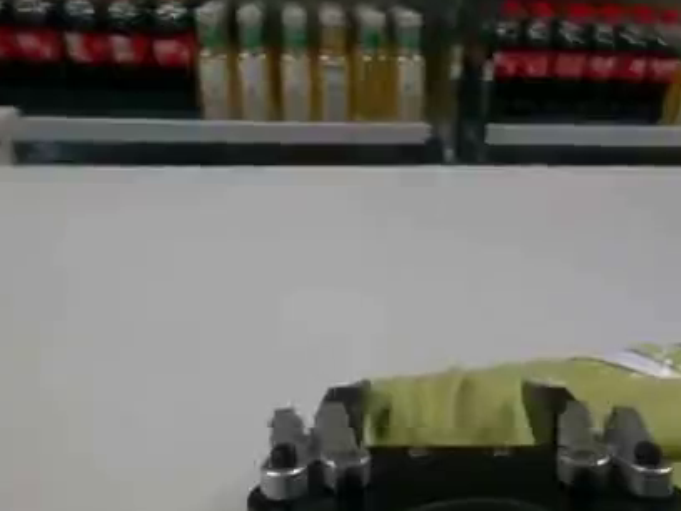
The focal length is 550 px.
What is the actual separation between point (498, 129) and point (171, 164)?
2.359 feet

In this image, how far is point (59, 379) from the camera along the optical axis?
10.74 inches

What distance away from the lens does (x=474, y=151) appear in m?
1.022

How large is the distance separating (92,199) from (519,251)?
14.01 inches

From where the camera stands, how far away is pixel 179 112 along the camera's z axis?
3.505ft

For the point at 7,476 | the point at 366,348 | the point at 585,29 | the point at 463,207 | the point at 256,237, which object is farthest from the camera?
the point at 585,29

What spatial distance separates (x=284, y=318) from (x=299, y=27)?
848 millimetres

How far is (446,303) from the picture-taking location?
0.338 m

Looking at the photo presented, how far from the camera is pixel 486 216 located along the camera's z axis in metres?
0.473

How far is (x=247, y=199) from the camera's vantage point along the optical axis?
0.496m

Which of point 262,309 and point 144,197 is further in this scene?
point 144,197

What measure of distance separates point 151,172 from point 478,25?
2.109 ft

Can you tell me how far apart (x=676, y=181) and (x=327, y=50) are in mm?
684

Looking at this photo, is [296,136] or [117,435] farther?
[296,136]

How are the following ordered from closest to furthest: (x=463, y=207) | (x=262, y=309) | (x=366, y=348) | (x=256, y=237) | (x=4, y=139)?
(x=366, y=348), (x=262, y=309), (x=256, y=237), (x=463, y=207), (x=4, y=139)

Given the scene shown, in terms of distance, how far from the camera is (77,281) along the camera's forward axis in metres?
0.361

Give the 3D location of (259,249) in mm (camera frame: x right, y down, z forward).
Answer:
(-56, -4, 404)

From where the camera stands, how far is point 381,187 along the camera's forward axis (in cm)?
53.2

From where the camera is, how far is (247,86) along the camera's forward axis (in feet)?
3.463

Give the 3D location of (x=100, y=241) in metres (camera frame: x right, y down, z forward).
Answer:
(-0.167, -0.010, 0.416)

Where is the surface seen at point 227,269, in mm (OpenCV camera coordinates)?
(-72, 10, 376)

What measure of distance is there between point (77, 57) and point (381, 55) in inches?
20.98

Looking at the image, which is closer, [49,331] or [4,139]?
[49,331]
